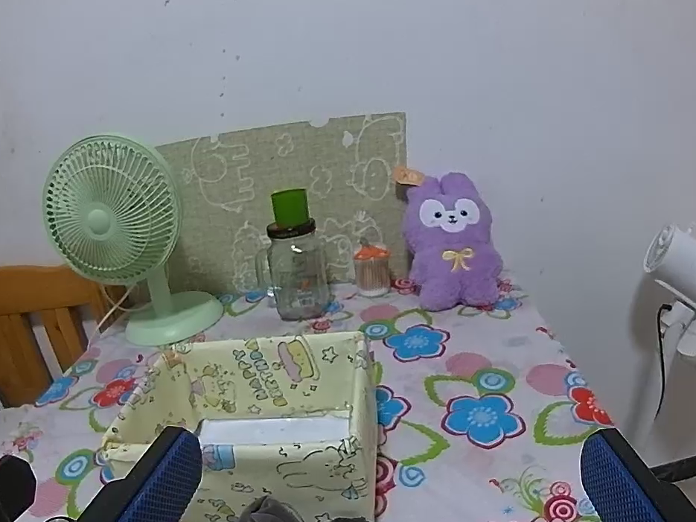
Query: Suppose another picture is butted against this photo's left edge. Is the green desk fan nearer that shared border than the opposite edge?
(A) yes
(B) no
Result: A
Query: If this photo were rotated 90 degrees clockwise, would the purple plush bunny be below or above the green desk fan?
(A) below
(B) above
Result: A
